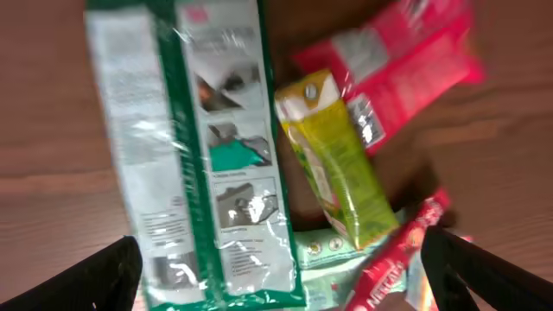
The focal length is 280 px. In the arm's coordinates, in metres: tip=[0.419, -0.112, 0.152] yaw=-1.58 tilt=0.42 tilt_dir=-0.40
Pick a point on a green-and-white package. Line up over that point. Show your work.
Green-and-white package: at (181, 57)
Where the gripper would land: (247, 189)
Gap right in the picture: about -0.051 m
Gap up in the picture: about 0.105 m
Picture right, in the arm's axes = (cos(yaw), sin(yaw)) = (cos(-1.58), sin(-1.58)) = (-0.009, -1.000)
Picture up, in the arm's axes = (-sin(yaw), cos(yaw)) = (1.000, -0.009)
Move = gap right * picture right + gap up * picture up = -0.051 * (-0.009, -1.000) + 0.105 * (1.000, -0.009) = (0.105, 0.050) m
Goal = tip + move = (0.419, -0.112) + (0.105, 0.050) = (0.524, -0.062) m
Length of the move = sqrt(0.105^2 + 0.050^2) = 0.116 m
Already lined up (within 0.02 m)? 0.116 >= 0.02, so no
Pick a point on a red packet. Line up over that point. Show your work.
Red packet: at (381, 275)
Where the gripper would land: (247, 189)
Gap right in the picture: about 0.117 m
Gap up in the picture: about -0.077 m
Picture right, in the arm's axes = (cos(yaw), sin(yaw)) = (cos(-1.58), sin(-1.58)) = (-0.009, -1.000)
Picture up, in the arm's axes = (-sin(yaw), cos(yaw)) = (1.000, -0.009)
Move = gap right * picture right + gap up * picture up = 0.117 * (-0.009, -1.000) + (-0.077) * (1.000, -0.009) = (-0.078, -0.116) m
Goal = tip + move = (0.419, -0.112) + (-0.078, -0.116) = (0.341, -0.228) m
Length of the move = sqrt((-0.078)^2 + (-0.116)^2) = 0.140 m
Already lined up (within 0.02 m)? 0.140 >= 0.02, so no
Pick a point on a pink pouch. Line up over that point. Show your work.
Pink pouch: at (396, 60)
Where the gripper would land: (247, 189)
Gap right in the picture: about 0.118 m
Gap up in the picture: about 0.105 m
Picture right, in the arm's axes = (cos(yaw), sin(yaw)) = (cos(-1.58), sin(-1.58)) = (-0.009, -1.000)
Picture up, in the arm's axes = (-sin(yaw), cos(yaw)) = (1.000, -0.009)
Move = gap right * picture right + gap up * picture up = 0.118 * (-0.009, -1.000) + 0.105 * (1.000, -0.009) = (0.104, -0.119) m
Goal = tip + move = (0.419, -0.112) + (0.104, -0.119) = (0.523, -0.231) m
Length of the move = sqrt(0.104^2 + (-0.119)^2) = 0.158 m
Already lined up (within 0.02 m)? 0.158 >= 0.02, so no
